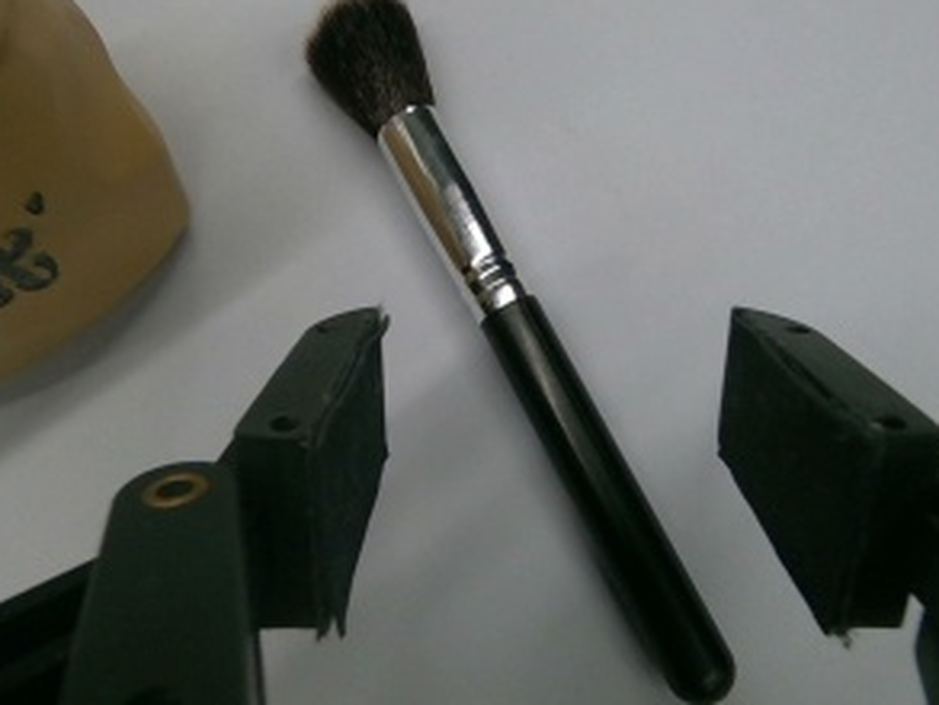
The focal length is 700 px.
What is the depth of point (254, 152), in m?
0.152
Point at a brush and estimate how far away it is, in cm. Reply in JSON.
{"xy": [363, 49], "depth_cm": 14.1}
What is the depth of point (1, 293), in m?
0.111
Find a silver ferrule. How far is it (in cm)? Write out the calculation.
Position in the image: (415, 149)
Endpoints: (424, 224), (475, 197)
Size in the image = sqrt((475 - 424)^2 + (224 - 197)^2) = 58 px
Actual size: about 1.1 cm
Depth = focal length * actual size / size in the image = 700 * 1.1 / 58 = 13.3 cm
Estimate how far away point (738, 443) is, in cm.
9.7
